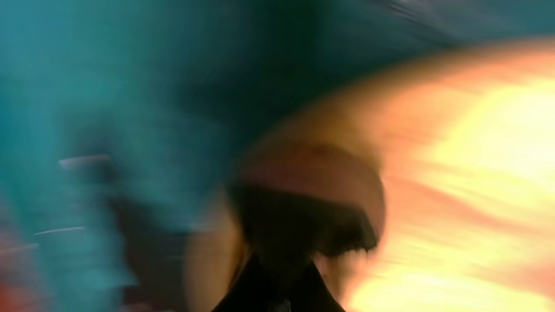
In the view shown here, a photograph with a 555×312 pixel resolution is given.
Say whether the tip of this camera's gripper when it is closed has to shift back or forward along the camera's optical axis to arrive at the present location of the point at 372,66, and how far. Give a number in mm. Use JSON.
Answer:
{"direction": "back", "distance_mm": 17}

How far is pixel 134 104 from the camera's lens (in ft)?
0.307

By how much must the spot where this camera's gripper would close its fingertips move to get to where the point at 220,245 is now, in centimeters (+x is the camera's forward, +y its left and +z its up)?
(1.8, 2.2, -0.2)

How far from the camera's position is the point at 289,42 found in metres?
0.079

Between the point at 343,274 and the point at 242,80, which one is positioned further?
the point at 343,274

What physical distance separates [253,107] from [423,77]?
0.050 meters

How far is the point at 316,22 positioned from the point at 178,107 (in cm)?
5.0

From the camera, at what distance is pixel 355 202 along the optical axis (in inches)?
3.83

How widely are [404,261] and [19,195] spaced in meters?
0.156

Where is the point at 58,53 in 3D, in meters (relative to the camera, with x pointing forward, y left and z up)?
(0.088, 0.070, 0.033)

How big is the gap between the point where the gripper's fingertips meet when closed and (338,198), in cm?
2.9

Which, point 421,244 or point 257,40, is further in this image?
point 421,244

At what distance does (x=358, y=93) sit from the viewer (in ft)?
0.269

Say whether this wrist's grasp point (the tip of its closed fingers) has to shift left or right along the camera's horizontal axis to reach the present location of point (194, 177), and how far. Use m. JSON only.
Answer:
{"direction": "left", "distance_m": 0.029}

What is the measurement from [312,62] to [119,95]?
64 millimetres

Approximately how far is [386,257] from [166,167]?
89 millimetres

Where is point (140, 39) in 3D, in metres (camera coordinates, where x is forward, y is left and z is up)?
(0.084, 0.042, 0.035)

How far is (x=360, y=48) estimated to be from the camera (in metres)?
0.077

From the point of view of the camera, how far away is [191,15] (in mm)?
80

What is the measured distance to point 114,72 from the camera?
90mm

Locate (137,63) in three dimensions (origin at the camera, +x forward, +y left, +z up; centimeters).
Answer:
(8.7, 4.4, 2.9)

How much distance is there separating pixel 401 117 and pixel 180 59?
0.069 meters

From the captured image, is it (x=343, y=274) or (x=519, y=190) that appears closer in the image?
(x=519, y=190)

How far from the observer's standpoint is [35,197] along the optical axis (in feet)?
0.371

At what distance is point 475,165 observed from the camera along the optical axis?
8.8 cm
